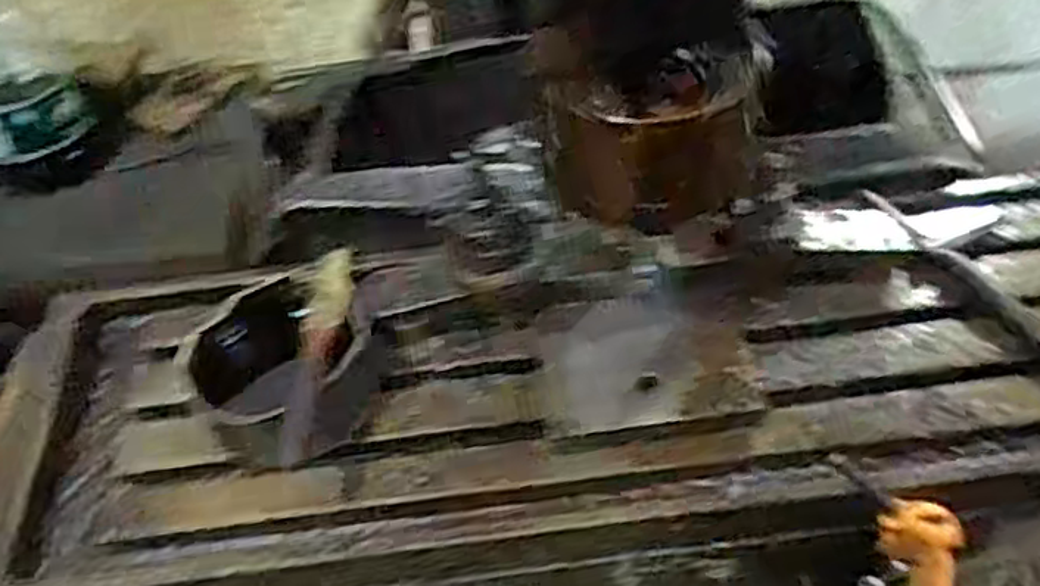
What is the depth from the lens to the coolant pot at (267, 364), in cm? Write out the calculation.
Edges: (177, 364), (387, 364)
Actual span across the line of sight ≈ 12.8 cm
Span in pixels = 387 - 177 = 210 px
Focal length ≈ 920 px
Distance from the camera = focal length · actual span / span in pixels = 920 · 12.8 / 210 = 56.1 cm
